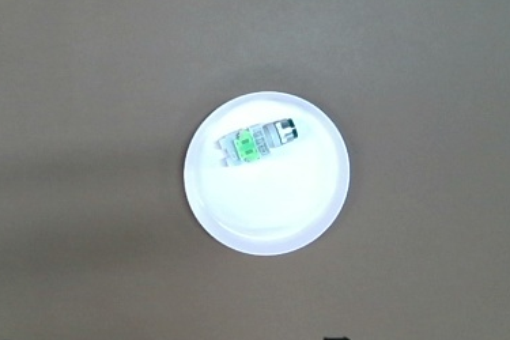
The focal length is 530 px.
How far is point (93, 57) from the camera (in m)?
0.586
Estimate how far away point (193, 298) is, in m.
0.622
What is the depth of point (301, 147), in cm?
59.8
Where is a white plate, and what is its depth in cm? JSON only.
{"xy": [268, 206], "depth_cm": 60.7}
